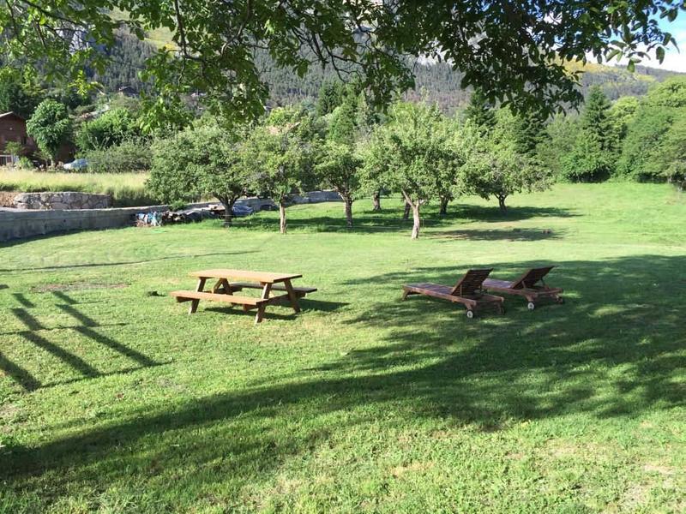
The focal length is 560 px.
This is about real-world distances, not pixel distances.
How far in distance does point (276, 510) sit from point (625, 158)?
7295 centimetres

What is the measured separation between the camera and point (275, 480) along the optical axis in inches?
134

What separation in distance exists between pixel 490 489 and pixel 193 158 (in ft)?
87.7

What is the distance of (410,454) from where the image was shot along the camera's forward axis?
3752 mm

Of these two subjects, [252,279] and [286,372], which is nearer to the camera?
[286,372]

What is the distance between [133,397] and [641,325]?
21.5 feet

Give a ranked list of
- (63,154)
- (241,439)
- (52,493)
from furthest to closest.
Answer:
(63,154) → (241,439) → (52,493)

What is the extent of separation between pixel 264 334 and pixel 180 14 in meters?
4.13

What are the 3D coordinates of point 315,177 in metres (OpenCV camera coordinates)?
(-1.45, -4.13, 29.06)

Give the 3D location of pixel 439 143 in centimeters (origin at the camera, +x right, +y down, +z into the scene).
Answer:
(409, -482, 2369)

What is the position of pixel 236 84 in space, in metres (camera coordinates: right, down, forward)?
(-1.44, -2.33, 7.54)

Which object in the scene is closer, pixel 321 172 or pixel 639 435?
pixel 639 435

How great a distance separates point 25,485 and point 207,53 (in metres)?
5.43

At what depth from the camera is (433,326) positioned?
786 cm

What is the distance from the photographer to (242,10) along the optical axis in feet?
23.2

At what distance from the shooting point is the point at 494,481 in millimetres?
3385

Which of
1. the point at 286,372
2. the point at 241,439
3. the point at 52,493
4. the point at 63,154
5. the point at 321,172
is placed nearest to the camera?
the point at 52,493

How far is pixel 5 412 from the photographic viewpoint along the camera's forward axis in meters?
4.58

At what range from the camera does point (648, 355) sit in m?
6.14

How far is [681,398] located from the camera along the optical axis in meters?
4.77

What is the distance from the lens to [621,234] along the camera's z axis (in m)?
28.1

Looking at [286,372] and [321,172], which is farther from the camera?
[321,172]

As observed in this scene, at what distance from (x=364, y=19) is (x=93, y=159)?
141 ft
